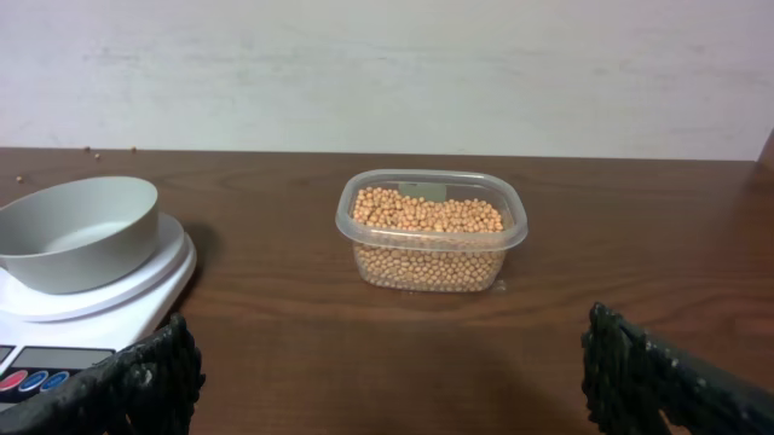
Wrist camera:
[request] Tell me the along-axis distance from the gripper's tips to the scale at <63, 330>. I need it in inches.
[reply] 5.9
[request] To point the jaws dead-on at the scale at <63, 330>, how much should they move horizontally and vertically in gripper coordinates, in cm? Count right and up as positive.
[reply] -23.5, -12.4
